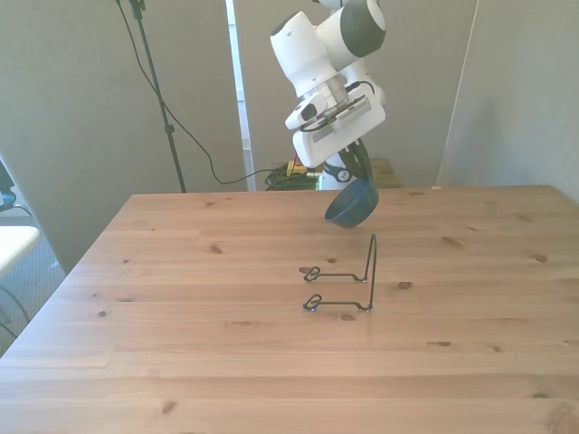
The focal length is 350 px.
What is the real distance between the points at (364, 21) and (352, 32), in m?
0.025
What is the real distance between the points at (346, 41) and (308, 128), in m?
0.174
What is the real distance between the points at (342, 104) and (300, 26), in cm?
15.2
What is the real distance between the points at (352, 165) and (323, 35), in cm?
24.9
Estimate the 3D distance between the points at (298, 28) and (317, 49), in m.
0.047
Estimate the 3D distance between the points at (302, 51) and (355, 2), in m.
0.131
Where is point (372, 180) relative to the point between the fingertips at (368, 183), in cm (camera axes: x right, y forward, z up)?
0.5, -1.1, 0.6
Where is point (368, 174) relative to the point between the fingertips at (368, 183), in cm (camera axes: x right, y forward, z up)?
-0.3, -1.5, 1.7
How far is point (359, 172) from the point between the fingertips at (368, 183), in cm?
3.9
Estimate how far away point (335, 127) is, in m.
0.681
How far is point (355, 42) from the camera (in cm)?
64.1
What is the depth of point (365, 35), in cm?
63.0
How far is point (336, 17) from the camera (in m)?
0.650
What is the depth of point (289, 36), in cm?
61.5
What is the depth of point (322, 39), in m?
0.669
